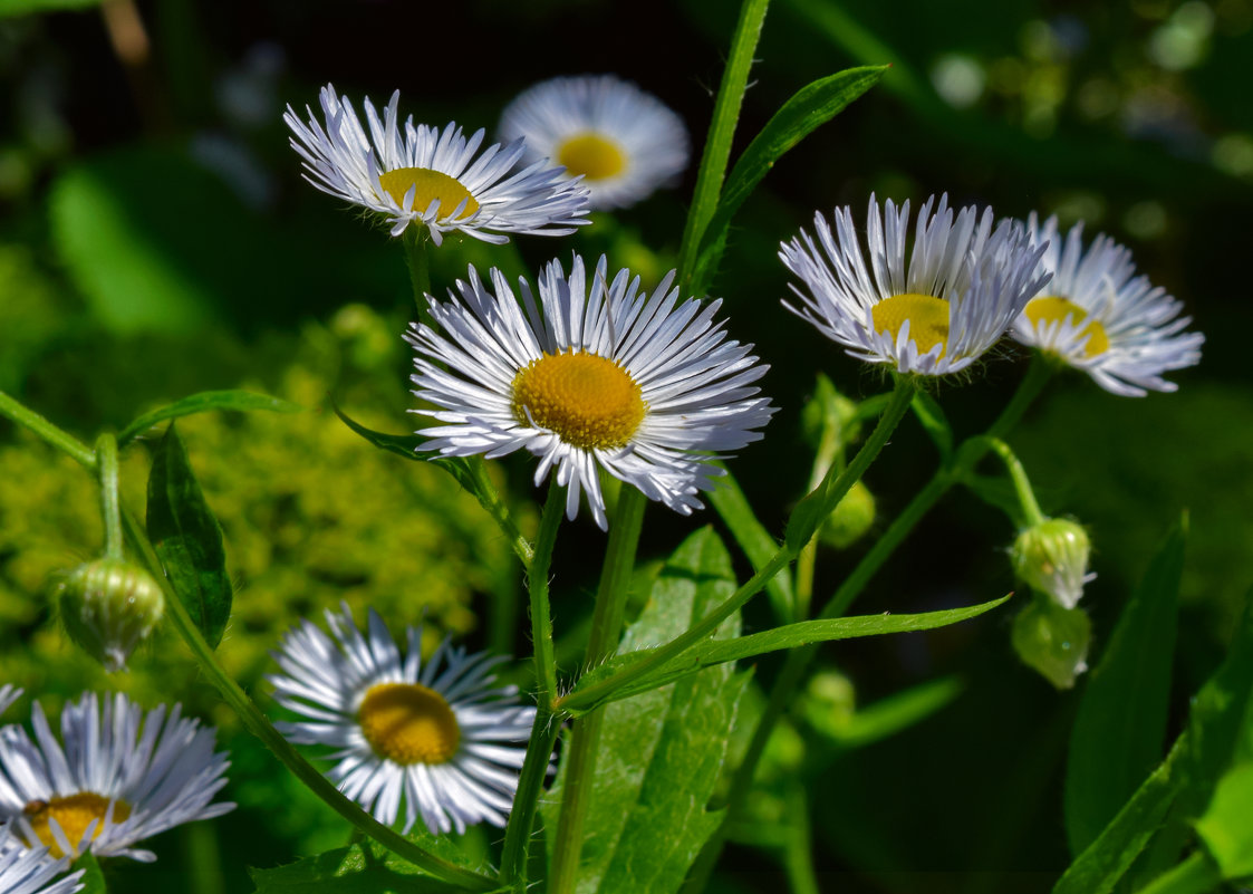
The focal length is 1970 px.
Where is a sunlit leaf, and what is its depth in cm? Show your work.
Position in the image: (189, 538)
Edge pixels: (161, 440), (215, 646)
Size in the image = sqrt((215 - 161)^2 + (646 - 440)^2) = 213 px
Real size: about 1.1 cm
Distance = focal length * real size / size in the image = 1970 * 1.1 / 213 = 10.2 cm
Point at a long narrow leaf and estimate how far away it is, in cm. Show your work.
Position in the image: (773, 149)
Edge pixels: (693, 281), (868, 65)
Size in the image = sqrt((868 - 693)^2 + (281 - 65)^2) = 278 px
Real size: about 1.5 cm
Distance = focal length * real size / size in the image = 1970 * 1.5 / 278 = 10.6 cm
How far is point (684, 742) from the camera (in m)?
0.117
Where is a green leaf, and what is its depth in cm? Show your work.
Position in the image: (776, 645)
Edge pixels: (572, 690), (1005, 599)
Size in the image = sqrt((1005 - 572)^2 + (690 - 599)^2) = 442 px
Real size: about 2.1 cm
Distance = focal length * real size / size in the image = 1970 * 2.1 / 442 = 9.4 cm
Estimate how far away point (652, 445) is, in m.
0.104
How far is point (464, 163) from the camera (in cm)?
11.3
